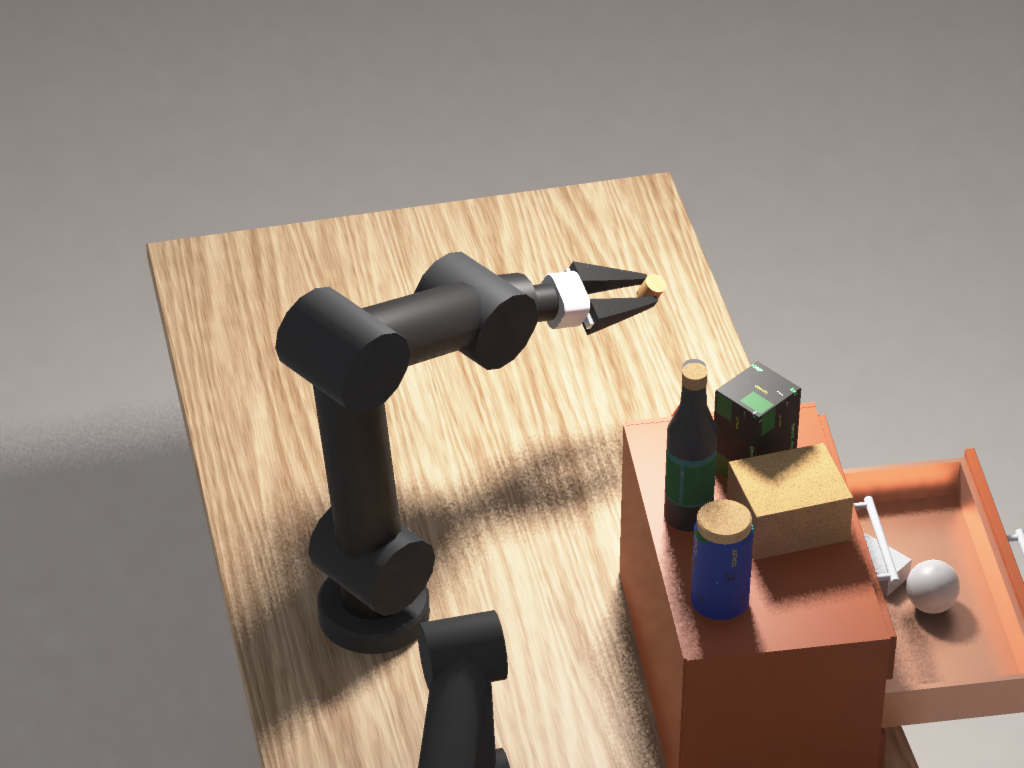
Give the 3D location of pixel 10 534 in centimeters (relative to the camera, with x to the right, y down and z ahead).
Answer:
(-83.1, 24.9, 566.4)

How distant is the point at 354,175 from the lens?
20.976 ft

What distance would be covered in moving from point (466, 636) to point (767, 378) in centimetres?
53.3

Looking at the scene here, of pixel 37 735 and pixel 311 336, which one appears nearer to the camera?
pixel 311 336

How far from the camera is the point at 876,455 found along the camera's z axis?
5.808 metres

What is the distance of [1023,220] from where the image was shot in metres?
6.289

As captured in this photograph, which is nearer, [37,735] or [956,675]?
[956,675]

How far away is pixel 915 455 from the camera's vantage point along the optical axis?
5.807m

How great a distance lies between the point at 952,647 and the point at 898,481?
0.271 meters

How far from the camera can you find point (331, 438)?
4.122 metres

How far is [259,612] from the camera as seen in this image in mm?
4396

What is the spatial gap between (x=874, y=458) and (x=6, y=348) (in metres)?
1.534

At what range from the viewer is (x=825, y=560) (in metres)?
4.095

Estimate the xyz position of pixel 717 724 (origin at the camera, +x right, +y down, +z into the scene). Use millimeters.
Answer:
(244, 404, 4050)

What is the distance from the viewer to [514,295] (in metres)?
4.291

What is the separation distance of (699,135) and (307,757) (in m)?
2.536

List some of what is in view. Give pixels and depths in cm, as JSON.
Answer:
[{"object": "box", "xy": [792, 499], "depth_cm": 407.2}, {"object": "bottle", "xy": [690, 452], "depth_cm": 404.8}]
